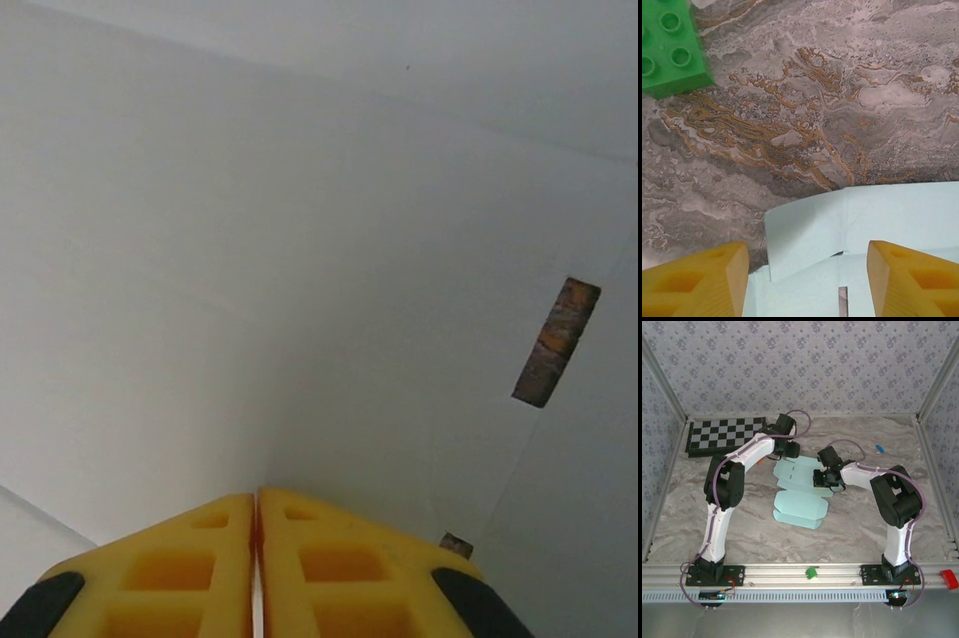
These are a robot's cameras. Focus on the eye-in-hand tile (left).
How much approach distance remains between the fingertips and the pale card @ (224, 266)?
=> About 2.4 cm, forward only.
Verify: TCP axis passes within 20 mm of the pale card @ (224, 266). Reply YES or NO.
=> NO
